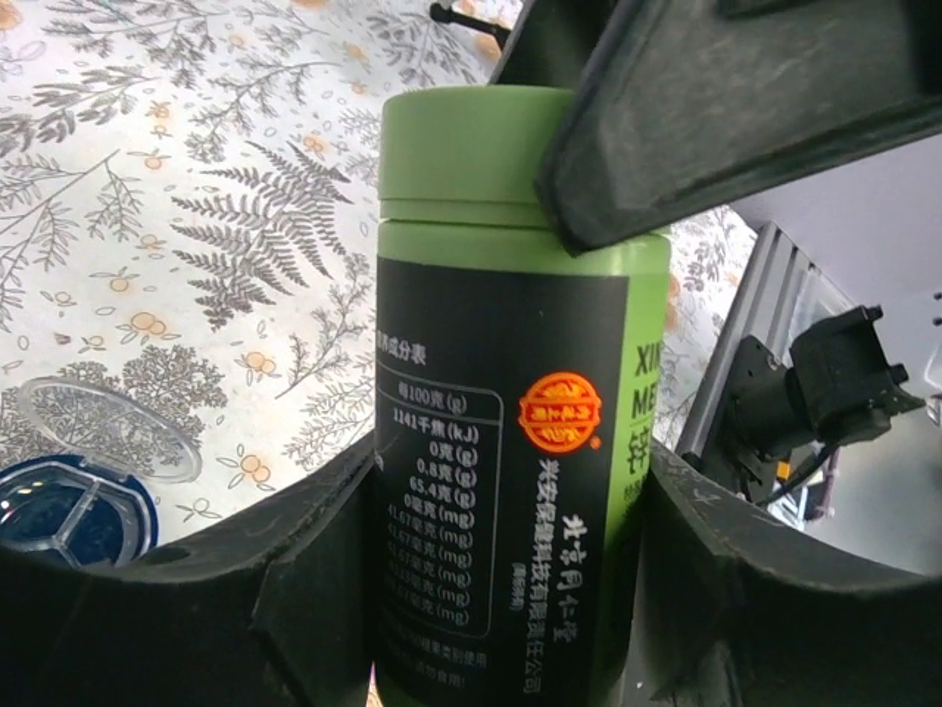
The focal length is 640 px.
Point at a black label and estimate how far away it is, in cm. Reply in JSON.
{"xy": [498, 371], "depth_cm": 8.7}
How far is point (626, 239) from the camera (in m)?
0.082
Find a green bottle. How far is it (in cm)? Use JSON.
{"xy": [520, 324], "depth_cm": 8.5}
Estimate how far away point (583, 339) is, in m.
0.087
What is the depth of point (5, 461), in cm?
27.9
